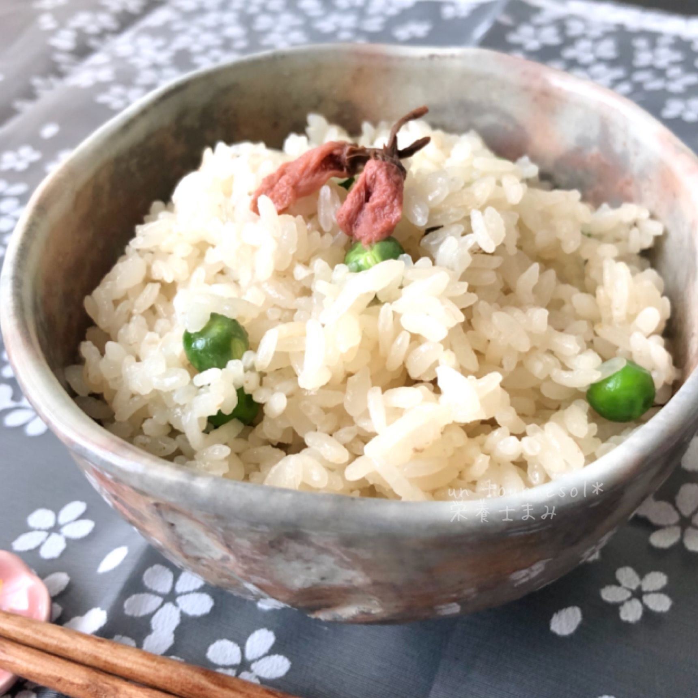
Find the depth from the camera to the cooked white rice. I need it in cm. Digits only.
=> 16.3
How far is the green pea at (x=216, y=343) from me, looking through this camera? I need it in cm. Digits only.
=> 16.3
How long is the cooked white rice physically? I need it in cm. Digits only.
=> 8.7
